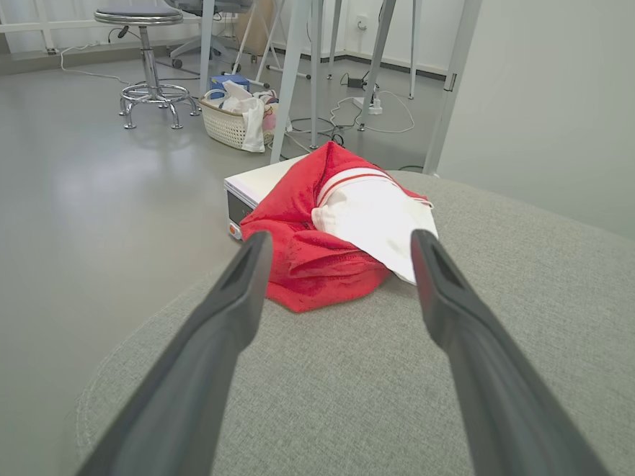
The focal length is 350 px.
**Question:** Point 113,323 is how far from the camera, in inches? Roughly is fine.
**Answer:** about 31 in

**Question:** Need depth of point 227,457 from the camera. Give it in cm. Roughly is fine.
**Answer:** about 21 cm

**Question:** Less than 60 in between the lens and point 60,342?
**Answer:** yes

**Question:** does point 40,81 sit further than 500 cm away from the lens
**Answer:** no

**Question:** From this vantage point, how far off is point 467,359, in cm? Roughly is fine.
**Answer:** about 7 cm

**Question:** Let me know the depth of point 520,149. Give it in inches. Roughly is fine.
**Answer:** about 26 in

